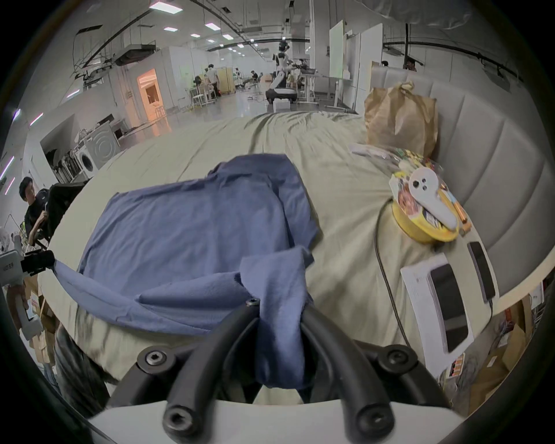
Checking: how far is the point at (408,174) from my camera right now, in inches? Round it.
11 in

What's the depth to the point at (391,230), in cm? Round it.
27 cm

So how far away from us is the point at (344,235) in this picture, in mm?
271 mm

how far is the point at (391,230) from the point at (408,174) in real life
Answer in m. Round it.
0.15 m

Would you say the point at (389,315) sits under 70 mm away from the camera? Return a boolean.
False

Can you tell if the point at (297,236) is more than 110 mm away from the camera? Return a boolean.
True

